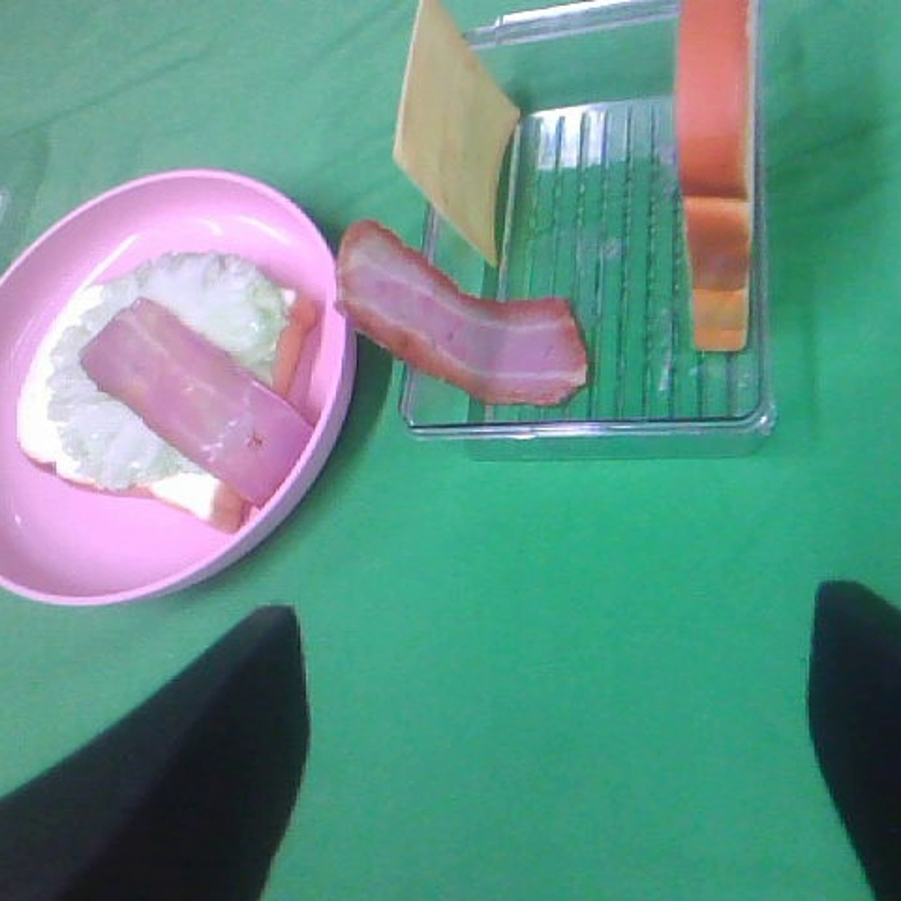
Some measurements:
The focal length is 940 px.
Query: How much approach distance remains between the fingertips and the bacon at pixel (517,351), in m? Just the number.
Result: 0.274
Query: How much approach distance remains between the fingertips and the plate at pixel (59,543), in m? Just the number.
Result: 0.271
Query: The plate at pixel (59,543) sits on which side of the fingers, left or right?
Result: left
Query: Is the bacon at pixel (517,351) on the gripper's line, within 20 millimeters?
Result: Nope
